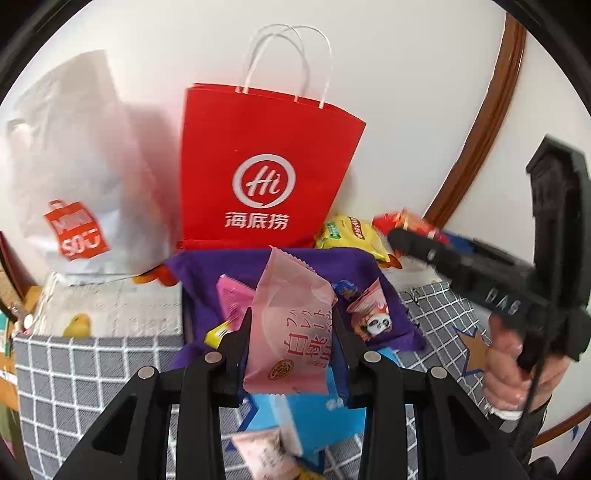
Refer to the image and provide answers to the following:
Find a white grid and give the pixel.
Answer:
(96, 369)

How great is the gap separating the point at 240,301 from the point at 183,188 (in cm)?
16.3

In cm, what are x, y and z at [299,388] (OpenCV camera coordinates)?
(0.4, 6.2, 9.4)

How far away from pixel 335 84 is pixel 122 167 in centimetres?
34.4

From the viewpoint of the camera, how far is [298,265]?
11.1cm

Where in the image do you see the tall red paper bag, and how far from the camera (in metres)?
(266, 177), 0.291 metres

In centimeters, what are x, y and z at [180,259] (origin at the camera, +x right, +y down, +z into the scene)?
(-16.2, 0.3, 30.4)

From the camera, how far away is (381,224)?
0.538 ft

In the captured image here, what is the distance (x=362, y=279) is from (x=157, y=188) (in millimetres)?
383

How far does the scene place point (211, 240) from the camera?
1.117 ft

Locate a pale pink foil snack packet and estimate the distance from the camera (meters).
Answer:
[291, 325], 0.094 meters

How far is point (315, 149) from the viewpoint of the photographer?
275mm

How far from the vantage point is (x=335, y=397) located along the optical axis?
19.7 cm

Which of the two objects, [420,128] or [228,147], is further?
[420,128]

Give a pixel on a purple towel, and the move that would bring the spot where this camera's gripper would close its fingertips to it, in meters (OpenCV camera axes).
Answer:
(246, 263), offset (-0.072, -0.024, 0.233)

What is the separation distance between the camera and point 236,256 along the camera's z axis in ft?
1.16

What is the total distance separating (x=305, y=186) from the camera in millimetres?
316

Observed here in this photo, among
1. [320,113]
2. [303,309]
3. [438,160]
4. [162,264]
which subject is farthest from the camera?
[438,160]

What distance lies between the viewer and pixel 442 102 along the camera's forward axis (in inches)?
13.74

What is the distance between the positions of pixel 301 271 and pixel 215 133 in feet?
0.69

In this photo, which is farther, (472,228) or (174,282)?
(472,228)
